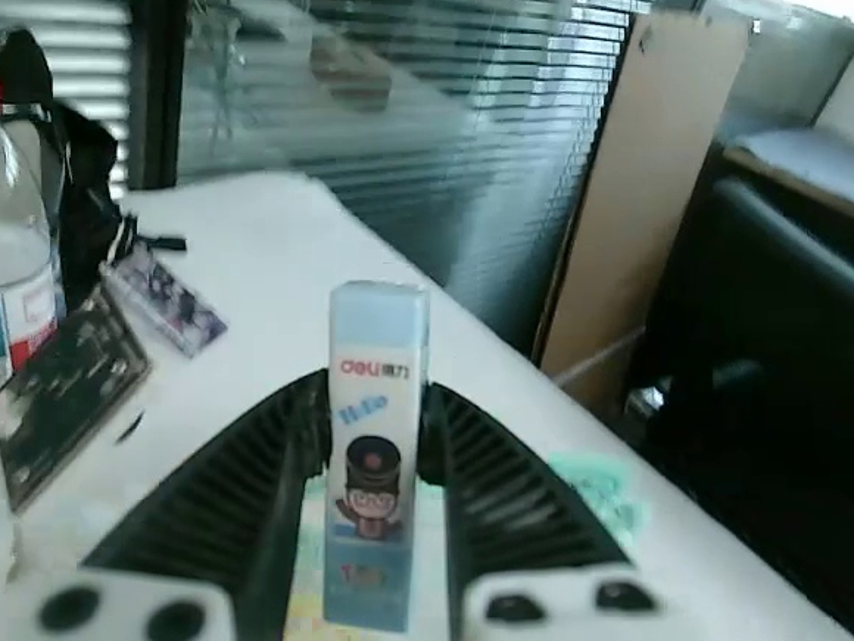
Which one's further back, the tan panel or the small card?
tan panel
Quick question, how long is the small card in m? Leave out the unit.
0.094
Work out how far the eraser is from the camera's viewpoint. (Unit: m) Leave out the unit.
0.125
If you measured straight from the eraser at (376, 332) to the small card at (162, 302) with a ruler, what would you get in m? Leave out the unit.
0.436
